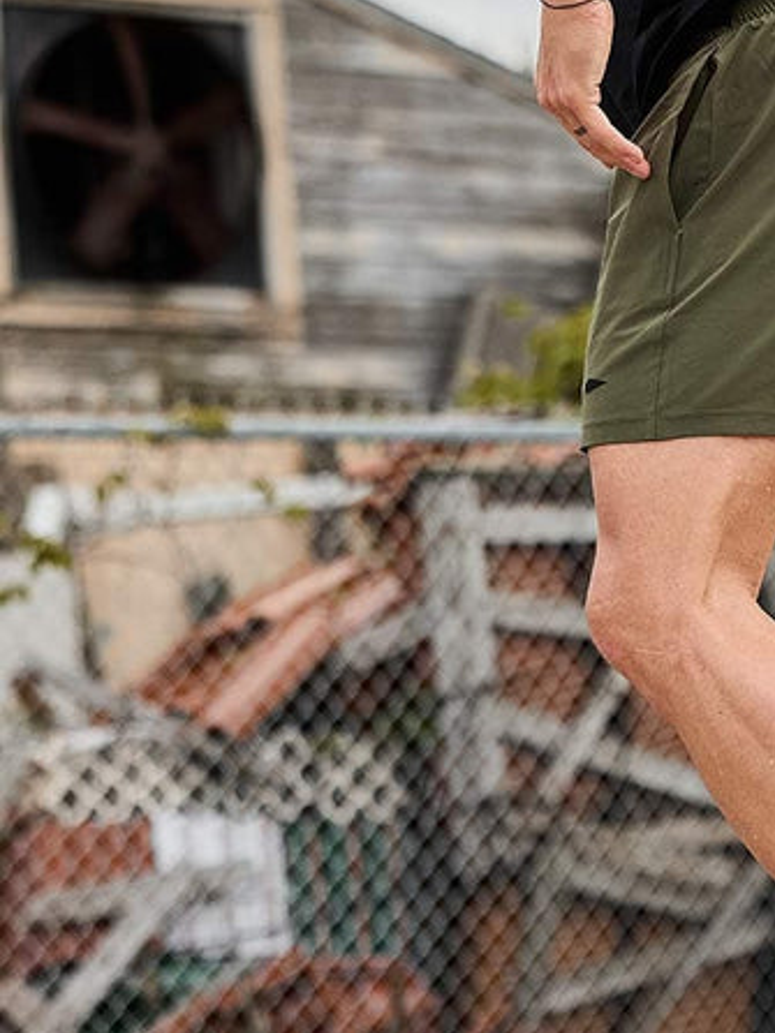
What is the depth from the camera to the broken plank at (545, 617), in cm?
1174.2
